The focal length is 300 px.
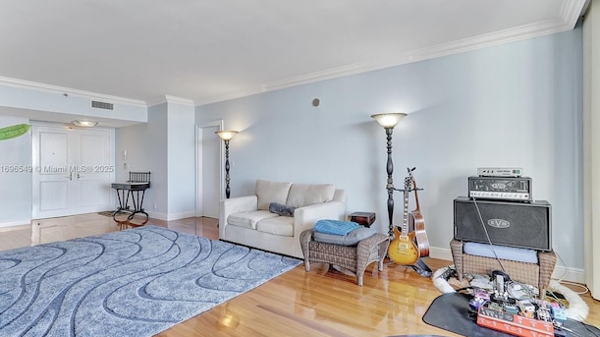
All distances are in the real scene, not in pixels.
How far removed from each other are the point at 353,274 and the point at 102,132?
706 cm

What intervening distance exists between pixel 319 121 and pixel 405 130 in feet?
4.17

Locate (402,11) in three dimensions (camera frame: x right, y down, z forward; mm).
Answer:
(900, -1383, 2635)

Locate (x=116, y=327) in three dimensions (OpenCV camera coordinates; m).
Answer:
(-1.22, 1.06, 2.00)

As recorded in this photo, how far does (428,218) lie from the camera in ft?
11.4

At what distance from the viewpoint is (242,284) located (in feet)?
8.96

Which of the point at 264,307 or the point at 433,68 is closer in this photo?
the point at 264,307

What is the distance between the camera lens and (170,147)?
5.97m

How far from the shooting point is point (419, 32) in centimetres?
306

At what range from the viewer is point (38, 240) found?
176 inches

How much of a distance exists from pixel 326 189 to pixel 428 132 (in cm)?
144

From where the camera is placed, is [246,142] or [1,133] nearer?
[1,133]

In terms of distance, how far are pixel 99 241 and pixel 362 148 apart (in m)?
3.89

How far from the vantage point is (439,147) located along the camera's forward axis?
3.42 meters

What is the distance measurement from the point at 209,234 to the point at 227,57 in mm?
2644

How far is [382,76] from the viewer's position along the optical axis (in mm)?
3844

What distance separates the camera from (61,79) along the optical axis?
4.61 metres

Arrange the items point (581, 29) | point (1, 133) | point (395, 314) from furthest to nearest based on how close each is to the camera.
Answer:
point (581, 29), point (395, 314), point (1, 133)

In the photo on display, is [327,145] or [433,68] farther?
[327,145]

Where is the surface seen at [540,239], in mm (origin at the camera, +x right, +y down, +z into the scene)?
(1959, 576, 2424)

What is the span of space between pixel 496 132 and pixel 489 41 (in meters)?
0.95

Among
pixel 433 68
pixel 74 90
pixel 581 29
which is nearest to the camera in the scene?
pixel 581 29

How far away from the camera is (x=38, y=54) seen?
358 cm
